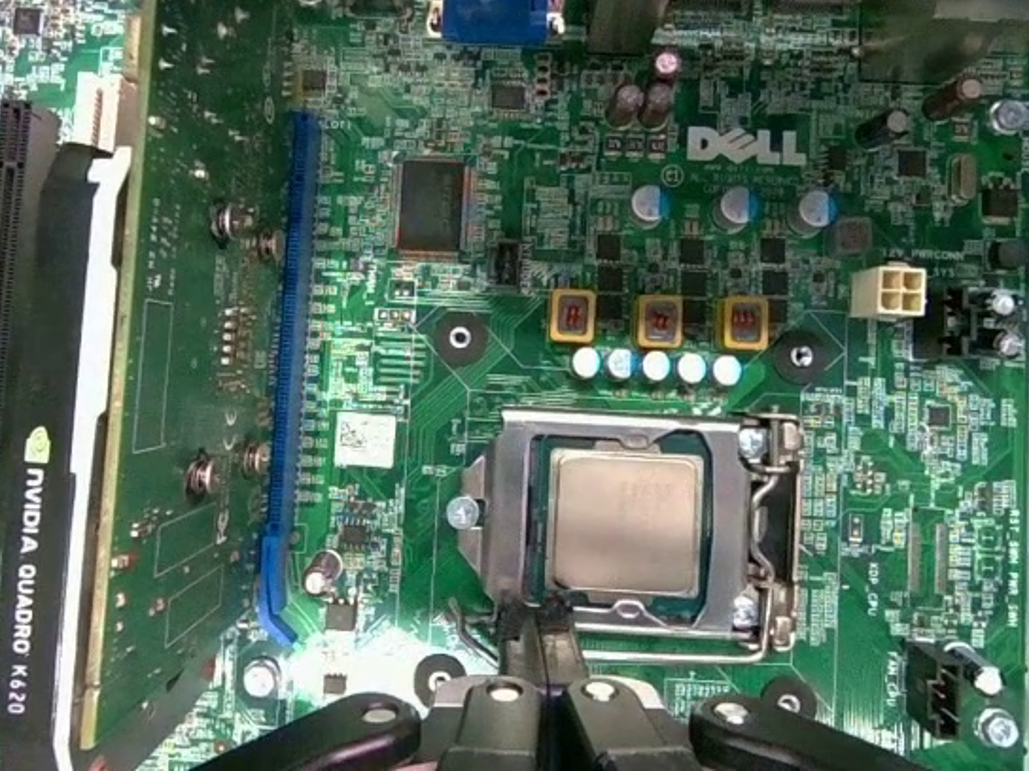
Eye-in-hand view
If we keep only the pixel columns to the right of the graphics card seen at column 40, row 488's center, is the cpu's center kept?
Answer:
yes
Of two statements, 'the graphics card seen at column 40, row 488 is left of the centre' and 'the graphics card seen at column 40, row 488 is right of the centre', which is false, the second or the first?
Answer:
the second
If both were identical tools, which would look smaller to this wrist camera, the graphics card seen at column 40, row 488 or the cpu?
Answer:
the cpu
